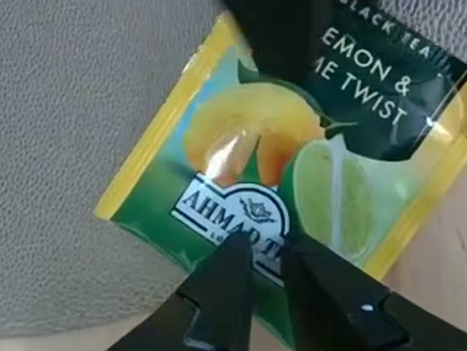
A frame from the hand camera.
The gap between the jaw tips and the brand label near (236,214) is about 1.5 cm.
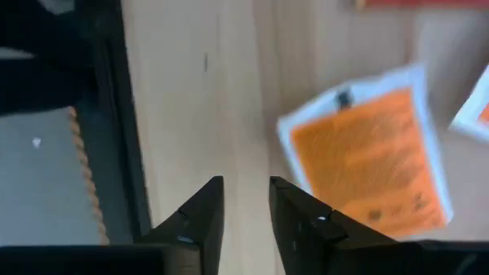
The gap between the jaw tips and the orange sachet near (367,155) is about 5.9 cm.
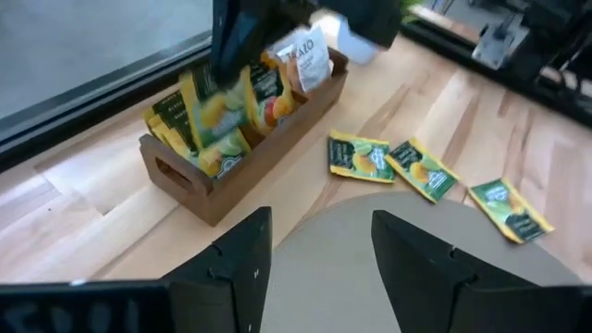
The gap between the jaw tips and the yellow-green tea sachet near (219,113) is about 17.7 cm.
